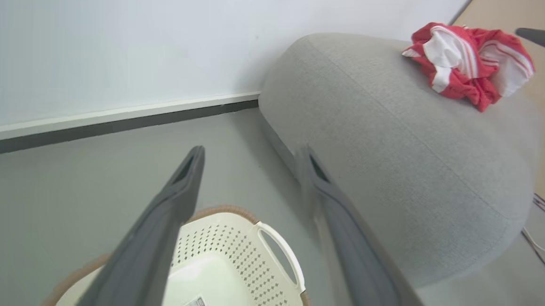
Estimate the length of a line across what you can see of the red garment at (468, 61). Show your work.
True size ≈ 12.9 cm
Endpoints: (453, 98), (482, 29)
Apparent size = √((482 − 453)² + (98 − 29)²) = 75 px
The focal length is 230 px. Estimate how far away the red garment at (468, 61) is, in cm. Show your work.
Distance from the camera = focal length × true size / apparent size = 230 × 12.9 / 75 = 39.6 cm
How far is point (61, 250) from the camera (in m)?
0.345
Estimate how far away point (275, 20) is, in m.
0.552
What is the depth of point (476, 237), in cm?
30.3
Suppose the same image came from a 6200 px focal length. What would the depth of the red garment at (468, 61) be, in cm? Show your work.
Distance from the camera = focal length × true size / apparent size = 6200 × 12.9 / 75 = 1066.4 cm
